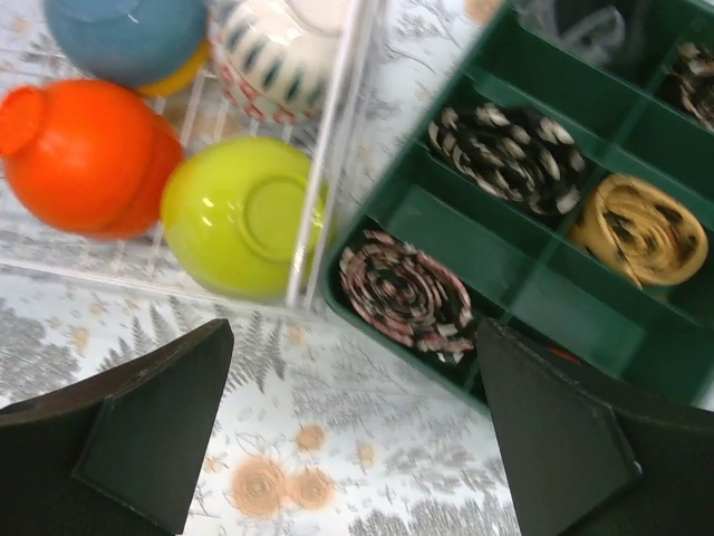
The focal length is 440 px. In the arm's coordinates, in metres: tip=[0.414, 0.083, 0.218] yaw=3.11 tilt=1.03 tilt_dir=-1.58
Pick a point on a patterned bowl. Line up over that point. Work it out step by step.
Patterned bowl: pixel (273, 47)
Going straight down, the gripper lands at: (364, 335)
Error right in the image ~ -0.055 m
Error up in the image ~ 0.175 m
Image right, in the arm's axes = (cos(yaw), sin(yaw)) = (cos(3.11), sin(3.11)) = (-1.000, 0.032)
Image up, in the arm's axes = (-sin(yaw), cos(yaw)) = (-0.032, -1.000)
Move = error right * image right + error up * image up = -0.055 * (-1.000, 0.032) + 0.175 * (-0.032, -1.000) = (0.049, -0.177) m
Goal = tip + move = (0.414, 0.083) + (0.049, -0.177) = (0.463, -0.094) m
Distance to move = sqrt(0.049**2 + (-0.177)**2) = 0.184 m
Lined up before moving (within 0.02 m)? 0.184 >= 0.02, so no
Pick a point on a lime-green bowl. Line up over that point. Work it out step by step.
Lime-green bowl: pixel (231, 203)
Going straight down, the gripper lands at: (364, 335)
Error right in the image ~ -0.072 m
Error up in the image ~ 0.072 m
Image right, in the arm's axes = (cos(yaw), sin(yaw)) = (cos(3.11), sin(3.11)) = (-1.000, 0.032)
Image up, in the arm's axes = (-sin(yaw), cos(yaw)) = (-0.032, -1.000)
Move = error right * image right + error up * image up = -0.072 * (-1.000, 0.032) + 0.072 * (-0.032, -1.000) = (0.070, -0.074) m
Goal = tip + move = (0.414, 0.083) + (0.070, -0.074) = (0.484, 0.009) m
Distance to move = sqrt(0.070**2 + (-0.074)**2) = 0.102 m
Lined up before moving (within 0.02 m)? 0.102 >= 0.02, so no
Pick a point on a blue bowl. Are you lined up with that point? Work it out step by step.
Blue bowl: pixel (132, 44)
Going straight down, the gripper lands at: (364, 335)
Error right in the image ~ -0.151 m
Error up in the image ~ 0.188 m
Image right, in the arm's axes = (cos(yaw), sin(yaw)) = (cos(3.11), sin(3.11)) = (-1.000, 0.032)
Image up, in the arm's axes = (-sin(yaw), cos(yaw)) = (-0.032, -1.000)
Move = error right * image right + error up * image up = -0.151 * (-1.000, 0.032) + 0.188 * (-0.032, -1.000) = (0.145, -0.193) m
Goal = tip + move = (0.414, 0.083) + (0.145, -0.193) = (0.559, -0.110) m
Distance to move = sqrt(0.145**2 + (-0.193)**2) = 0.241 m
Lined up (within 0.02 m)? 0.241 >= 0.02, so no
